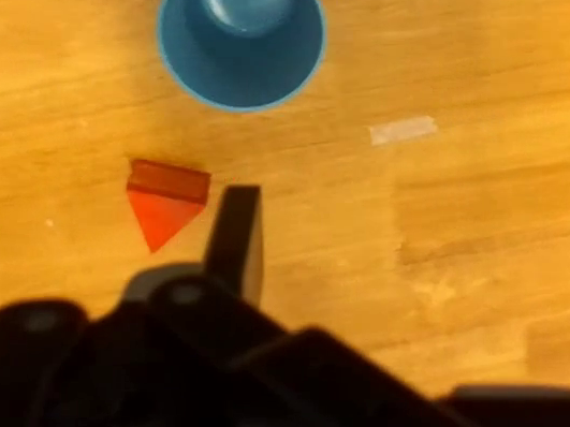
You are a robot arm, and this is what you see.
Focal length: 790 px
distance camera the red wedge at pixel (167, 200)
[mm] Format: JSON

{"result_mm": 489}

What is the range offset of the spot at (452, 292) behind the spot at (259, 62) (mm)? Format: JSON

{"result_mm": 124}

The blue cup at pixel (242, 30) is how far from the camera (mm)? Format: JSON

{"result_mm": 465}

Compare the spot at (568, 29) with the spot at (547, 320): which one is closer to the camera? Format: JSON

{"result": "spot at (568, 29)"}

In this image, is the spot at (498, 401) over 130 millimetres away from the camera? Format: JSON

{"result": false}

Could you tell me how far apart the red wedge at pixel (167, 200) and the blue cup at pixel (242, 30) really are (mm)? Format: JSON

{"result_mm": 113}

